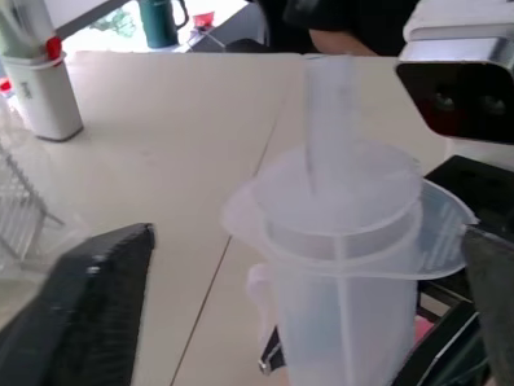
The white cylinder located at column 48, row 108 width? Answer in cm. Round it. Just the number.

6

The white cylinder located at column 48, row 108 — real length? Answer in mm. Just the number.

92

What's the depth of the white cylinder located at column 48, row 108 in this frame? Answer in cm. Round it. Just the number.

58

